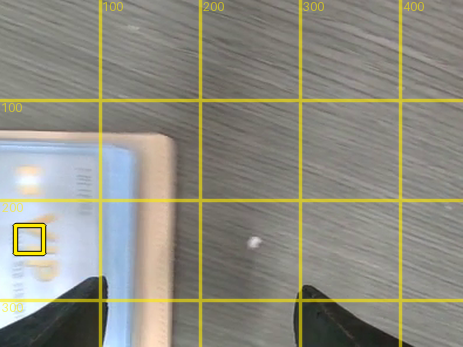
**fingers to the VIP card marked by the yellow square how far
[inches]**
3.0 in.

